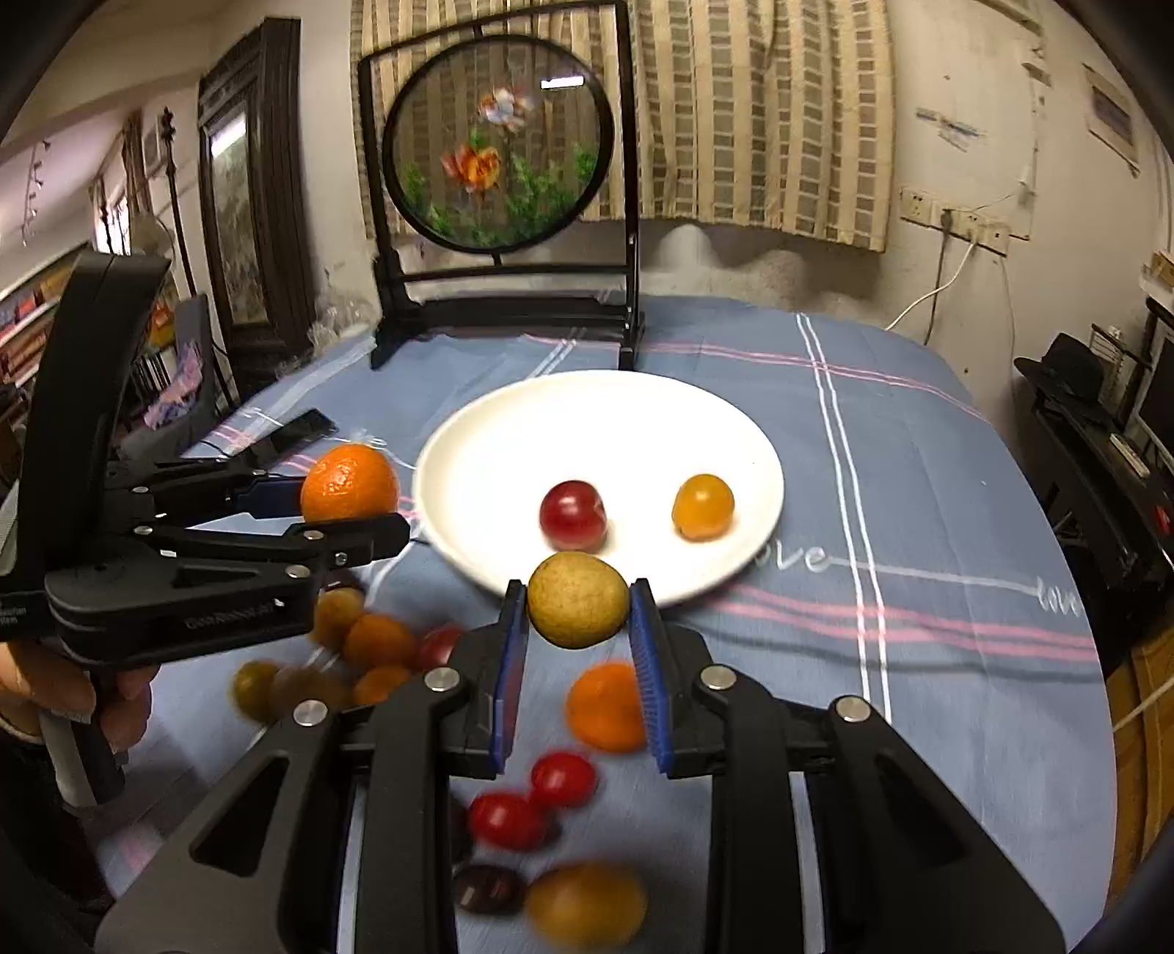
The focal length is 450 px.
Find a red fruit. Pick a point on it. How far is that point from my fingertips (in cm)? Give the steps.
Where the fingertips would meet: at (585, 603), depth ~ 12.9 cm
Red fruit: at (573, 516), depth ~ 26.4 cm
Forward = object depth - fingertip depth = 26.4 - 12.9 = 13.5 cm
Right of the fingertips ~ -0.6 cm
Down from the fingertips ~ -1.5 cm
Total distance = sqrt(forward**2 + right**2 + down**2) = sqrt(13.5**2 + (-0.6)**2 + (-1.5)**2) = 13.6 cm
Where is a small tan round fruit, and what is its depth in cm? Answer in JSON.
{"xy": [578, 599], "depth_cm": 11.1}
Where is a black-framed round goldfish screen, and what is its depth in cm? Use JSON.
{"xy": [500, 140], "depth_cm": 41.2}
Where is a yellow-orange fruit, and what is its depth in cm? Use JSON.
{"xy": [703, 507], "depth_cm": 26.6}
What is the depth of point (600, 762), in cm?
17.9
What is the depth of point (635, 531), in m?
0.292
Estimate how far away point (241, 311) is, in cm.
135.2
